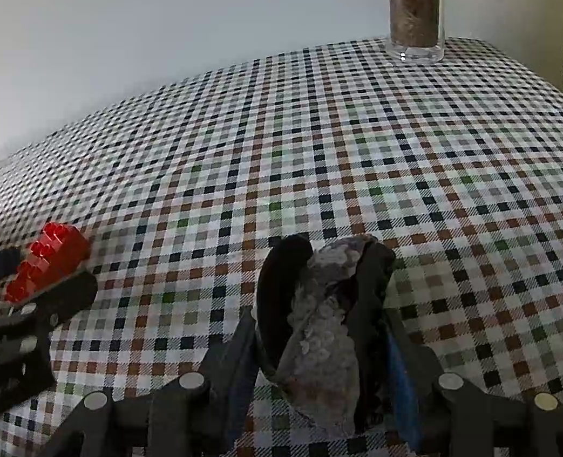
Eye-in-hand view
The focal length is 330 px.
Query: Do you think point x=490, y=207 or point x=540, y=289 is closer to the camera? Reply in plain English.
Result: Of point x=490, y=207 and point x=540, y=289, the shallower in depth is point x=540, y=289.
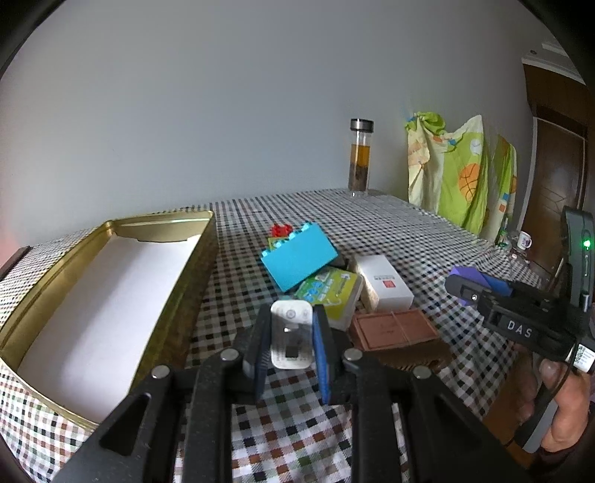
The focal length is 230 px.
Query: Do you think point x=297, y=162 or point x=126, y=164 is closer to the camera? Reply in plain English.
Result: Of point x=297, y=162 and point x=126, y=164, the shallower in depth is point x=126, y=164.
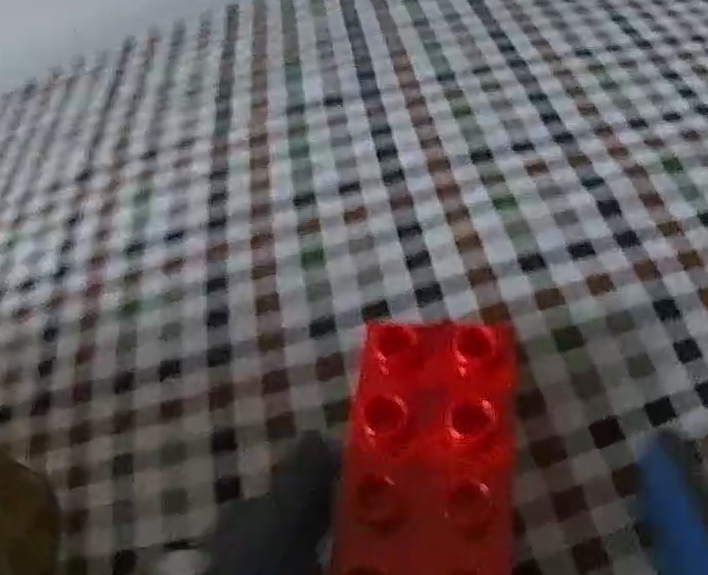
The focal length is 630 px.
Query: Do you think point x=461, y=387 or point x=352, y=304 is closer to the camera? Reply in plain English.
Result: Of point x=461, y=387 and point x=352, y=304, the shallower in depth is point x=461, y=387.
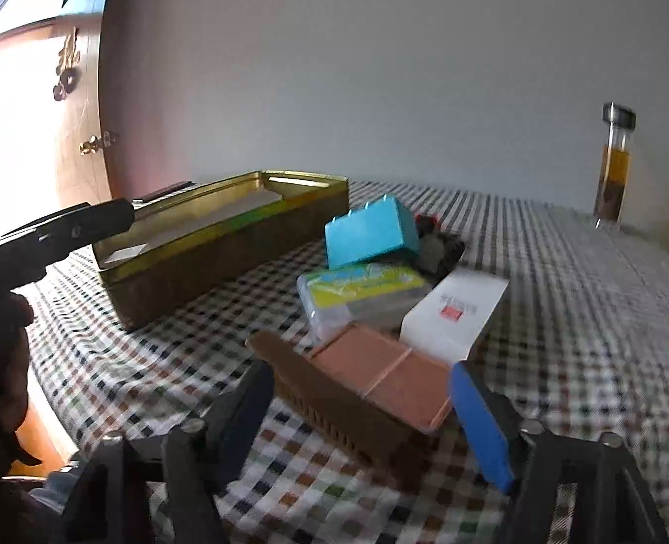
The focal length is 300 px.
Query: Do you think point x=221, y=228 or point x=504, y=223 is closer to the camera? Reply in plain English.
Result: Of point x=221, y=228 and point x=504, y=223, the shallower in depth is point x=221, y=228.
